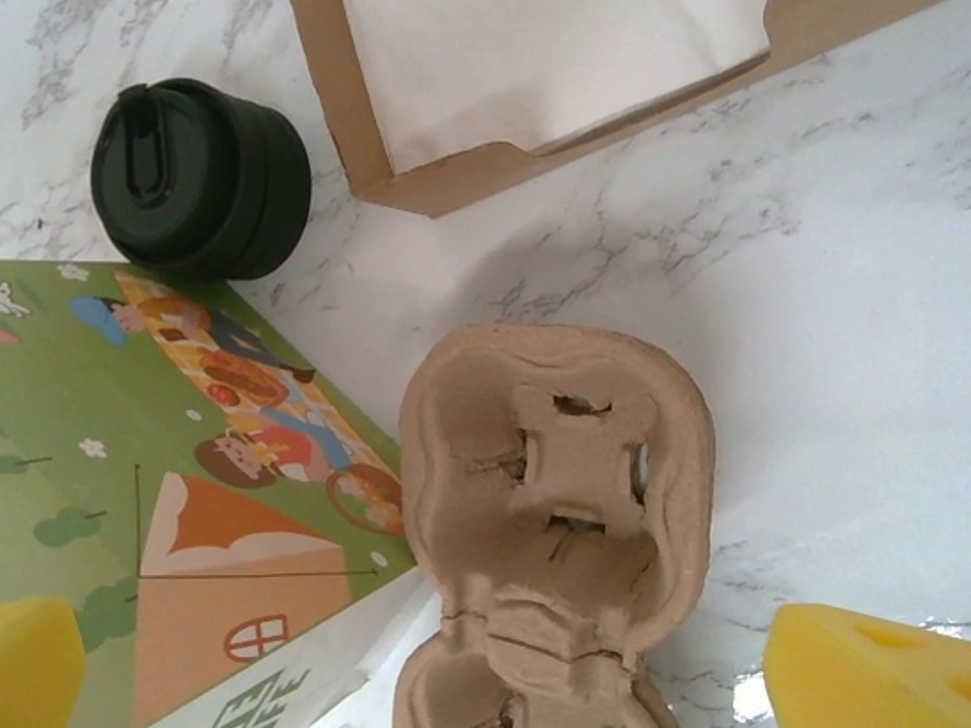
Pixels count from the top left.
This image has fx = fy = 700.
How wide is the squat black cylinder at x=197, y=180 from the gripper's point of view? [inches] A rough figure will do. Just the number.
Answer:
4
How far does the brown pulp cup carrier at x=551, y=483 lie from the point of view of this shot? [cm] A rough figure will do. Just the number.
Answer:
27
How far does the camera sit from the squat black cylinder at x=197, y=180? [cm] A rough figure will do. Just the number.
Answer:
30
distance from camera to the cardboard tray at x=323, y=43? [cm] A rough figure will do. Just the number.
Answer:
27
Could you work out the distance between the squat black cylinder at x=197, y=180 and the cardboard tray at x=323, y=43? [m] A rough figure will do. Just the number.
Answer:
0.08
